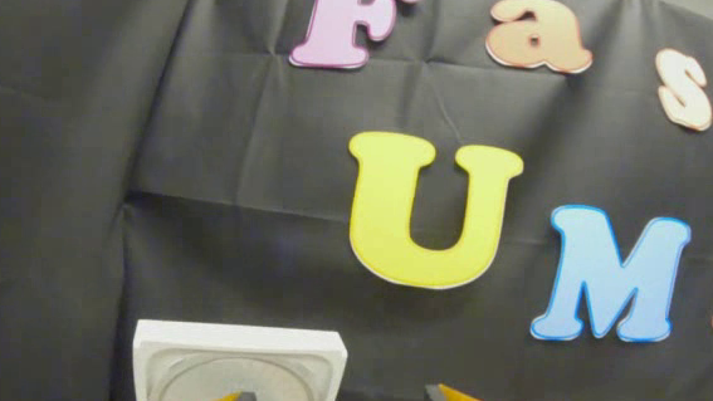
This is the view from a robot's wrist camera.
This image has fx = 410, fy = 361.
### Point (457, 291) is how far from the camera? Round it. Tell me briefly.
0.80 metres or so.

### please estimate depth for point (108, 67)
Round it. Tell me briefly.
Estimated at 0.78 metres.

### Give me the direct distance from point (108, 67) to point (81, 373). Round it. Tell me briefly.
Just about 0.85 metres.

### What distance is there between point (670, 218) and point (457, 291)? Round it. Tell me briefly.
I get 0.56 metres.

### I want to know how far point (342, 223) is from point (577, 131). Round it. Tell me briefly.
It comes to 0.59 metres.

